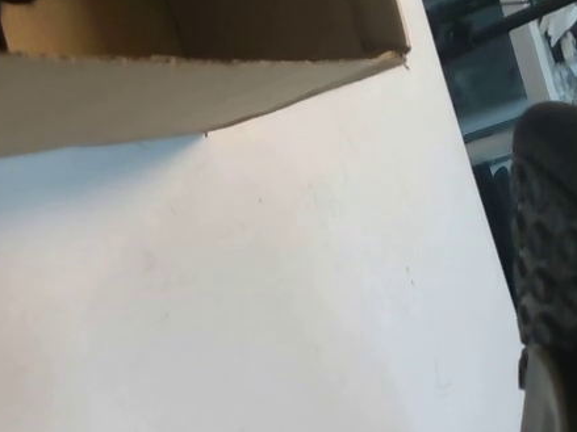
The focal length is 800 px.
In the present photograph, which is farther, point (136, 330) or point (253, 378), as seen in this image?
point (253, 378)

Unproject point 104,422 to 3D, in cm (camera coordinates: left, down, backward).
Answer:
(7.5, 8.4, -32.9)

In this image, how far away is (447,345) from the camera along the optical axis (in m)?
0.620

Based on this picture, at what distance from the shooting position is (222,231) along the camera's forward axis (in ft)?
1.391

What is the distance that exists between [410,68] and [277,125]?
0.241 m

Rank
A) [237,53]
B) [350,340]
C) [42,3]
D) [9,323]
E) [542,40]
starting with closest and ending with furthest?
[9,323] < [42,3] < [237,53] < [350,340] < [542,40]

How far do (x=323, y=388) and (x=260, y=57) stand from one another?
0.634ft

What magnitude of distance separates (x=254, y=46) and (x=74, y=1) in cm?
8.8

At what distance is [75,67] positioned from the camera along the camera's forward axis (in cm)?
19.7

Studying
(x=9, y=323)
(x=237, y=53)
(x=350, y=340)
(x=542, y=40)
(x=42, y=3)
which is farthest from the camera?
(x=542, y=40)

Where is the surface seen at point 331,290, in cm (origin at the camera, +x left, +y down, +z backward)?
(-2.7, 4.7, -49.7)

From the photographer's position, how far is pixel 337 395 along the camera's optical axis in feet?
1.553

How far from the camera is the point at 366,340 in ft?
1.696

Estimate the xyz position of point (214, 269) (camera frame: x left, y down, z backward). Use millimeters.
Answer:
(38, 28, -410)

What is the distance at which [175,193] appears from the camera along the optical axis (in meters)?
0.400

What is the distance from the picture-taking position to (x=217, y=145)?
439 millimetres

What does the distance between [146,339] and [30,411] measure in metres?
0.067

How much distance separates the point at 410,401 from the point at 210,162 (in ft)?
0.767

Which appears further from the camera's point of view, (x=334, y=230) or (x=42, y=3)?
(x=334, y=230)

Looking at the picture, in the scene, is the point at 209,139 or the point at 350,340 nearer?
the point at 209,139

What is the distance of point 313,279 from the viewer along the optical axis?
1.587ft

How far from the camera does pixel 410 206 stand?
0.625m

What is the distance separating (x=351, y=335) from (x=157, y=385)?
17.7 cm
